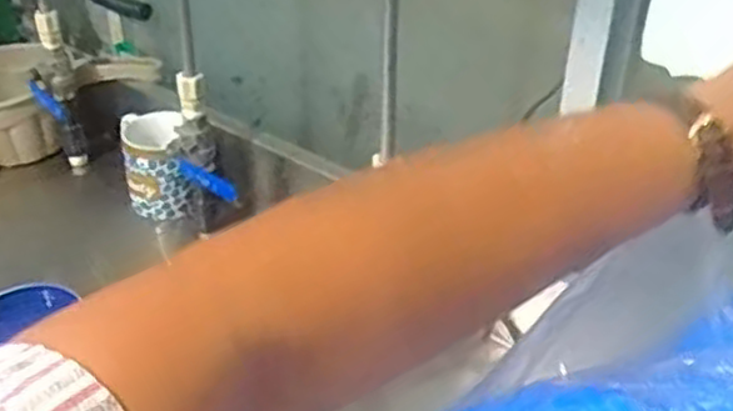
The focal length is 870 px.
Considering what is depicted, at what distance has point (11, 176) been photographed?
3.540 ft

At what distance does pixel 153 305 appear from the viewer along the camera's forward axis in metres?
0.264

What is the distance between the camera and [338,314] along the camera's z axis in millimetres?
292

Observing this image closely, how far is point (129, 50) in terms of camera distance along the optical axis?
1.168 meters

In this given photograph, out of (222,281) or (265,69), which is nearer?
(222,281)

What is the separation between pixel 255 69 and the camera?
106.2 cm

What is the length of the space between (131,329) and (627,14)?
51.9 cm

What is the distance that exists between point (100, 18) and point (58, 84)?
0.302m

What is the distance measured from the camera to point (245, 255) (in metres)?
0.285

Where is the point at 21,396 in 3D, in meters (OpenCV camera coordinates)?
(-0.093, 0.051, 0.226)

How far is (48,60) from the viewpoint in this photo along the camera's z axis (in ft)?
3.347

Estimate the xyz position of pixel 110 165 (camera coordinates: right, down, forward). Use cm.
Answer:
(-33.7, -5.3, 112.2)

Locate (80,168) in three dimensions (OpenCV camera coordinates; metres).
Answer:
(-0.376, -0.049, 1.119)

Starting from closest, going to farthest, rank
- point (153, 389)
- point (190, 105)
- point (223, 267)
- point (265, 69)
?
1. point (153, 389)
2. point (223, 267)
3. point (190, 105)
4. point (265, 69)

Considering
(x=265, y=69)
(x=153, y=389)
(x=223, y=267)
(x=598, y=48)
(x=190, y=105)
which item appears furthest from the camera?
(x=265, y=69)

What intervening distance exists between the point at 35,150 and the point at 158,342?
916 mm

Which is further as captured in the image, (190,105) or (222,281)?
(190,105)

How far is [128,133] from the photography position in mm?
996

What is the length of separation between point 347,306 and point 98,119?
86.9 centimetres

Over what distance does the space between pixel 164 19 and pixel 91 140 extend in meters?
0.187

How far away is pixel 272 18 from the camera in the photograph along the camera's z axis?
1.006m

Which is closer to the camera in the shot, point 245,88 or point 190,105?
point 190,105

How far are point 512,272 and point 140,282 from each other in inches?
5.19
